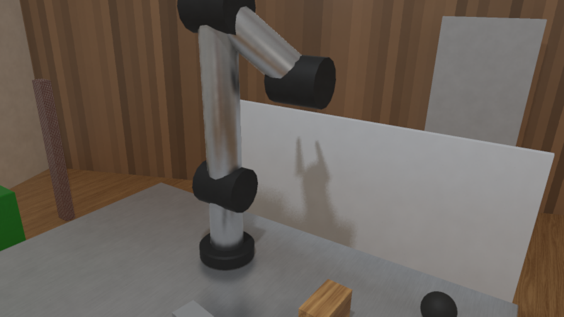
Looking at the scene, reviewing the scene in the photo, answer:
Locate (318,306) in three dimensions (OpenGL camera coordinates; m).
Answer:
(0.064, -0.262, -0.699)

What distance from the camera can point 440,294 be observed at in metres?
0.749

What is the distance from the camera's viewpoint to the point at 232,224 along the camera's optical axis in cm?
89.9

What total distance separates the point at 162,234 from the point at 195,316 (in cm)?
37.5

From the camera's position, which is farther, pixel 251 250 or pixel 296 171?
pixel 296 171

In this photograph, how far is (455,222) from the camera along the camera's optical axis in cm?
114.0

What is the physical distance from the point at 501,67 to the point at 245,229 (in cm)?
217.4

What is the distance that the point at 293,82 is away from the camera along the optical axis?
75.0 centimetres

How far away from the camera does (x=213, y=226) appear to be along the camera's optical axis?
907 mm

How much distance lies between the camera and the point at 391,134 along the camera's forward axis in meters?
1.167

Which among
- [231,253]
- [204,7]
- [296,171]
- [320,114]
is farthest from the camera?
[296,171]

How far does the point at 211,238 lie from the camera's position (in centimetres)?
92.5

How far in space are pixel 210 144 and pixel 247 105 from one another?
615 millimetres

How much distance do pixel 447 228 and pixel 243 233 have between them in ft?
1.984

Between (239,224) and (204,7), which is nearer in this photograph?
(204,7)

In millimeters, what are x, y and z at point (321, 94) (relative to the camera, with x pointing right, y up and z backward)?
(76, 124, -766)

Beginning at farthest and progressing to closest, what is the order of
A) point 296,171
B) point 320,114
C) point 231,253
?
point 296,171 → point 320,114 → point 231,253

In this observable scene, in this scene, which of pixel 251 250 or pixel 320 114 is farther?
pixel 320 114

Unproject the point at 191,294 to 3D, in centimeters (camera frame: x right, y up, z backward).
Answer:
(-19.1, -28.6, -82.7)

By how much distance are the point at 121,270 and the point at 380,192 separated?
0.771 m

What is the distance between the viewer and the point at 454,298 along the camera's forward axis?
2.748 feet

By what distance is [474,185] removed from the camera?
1.081 meters

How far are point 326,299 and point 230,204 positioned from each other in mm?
279
